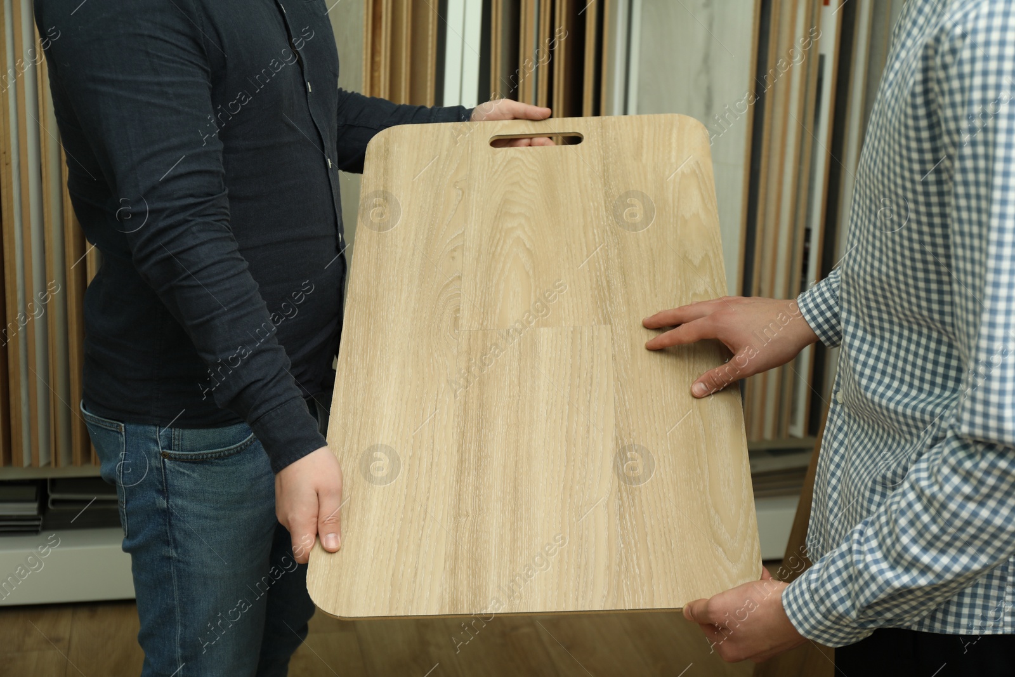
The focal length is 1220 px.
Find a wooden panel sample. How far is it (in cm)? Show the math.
Location: (531, 379)
Edges: (523, 610), (543, 123)
Apparent size = √((543 - 523)² + (610 - 123)²) = 487 px
Physical size ≈ 64.1 cm
Distance = focal length × physical size / apparent size = 1220 × 64.1 / 487 = 160.6 cm
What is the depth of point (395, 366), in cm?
162.8
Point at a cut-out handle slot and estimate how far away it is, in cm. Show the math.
Location: (537, 135)
Edges: (490, 140), (583, 137)
Apparent size = √((583 - 490)² + (140 - 137)²) = 93 px
Physical size ≈ 14.4 cm
Distance = focal length × physical size / apparent size = 1220 × 14.4 / 93 = 188.9 cm
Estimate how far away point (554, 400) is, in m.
1.589
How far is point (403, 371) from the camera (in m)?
1.622
